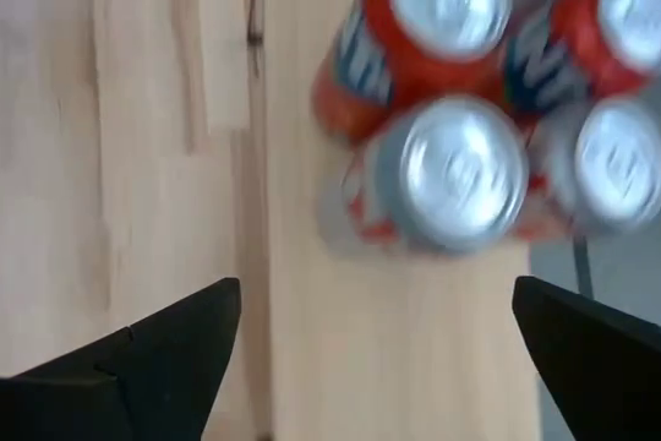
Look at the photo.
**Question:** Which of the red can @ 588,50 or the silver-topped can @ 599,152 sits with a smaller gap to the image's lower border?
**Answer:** The silver-topped can.

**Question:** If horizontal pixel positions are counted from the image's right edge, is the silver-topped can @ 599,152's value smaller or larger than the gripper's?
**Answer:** Smaller.

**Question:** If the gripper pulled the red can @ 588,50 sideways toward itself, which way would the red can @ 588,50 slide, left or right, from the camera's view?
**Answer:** Left.

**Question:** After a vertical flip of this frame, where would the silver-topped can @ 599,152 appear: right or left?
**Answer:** Right.

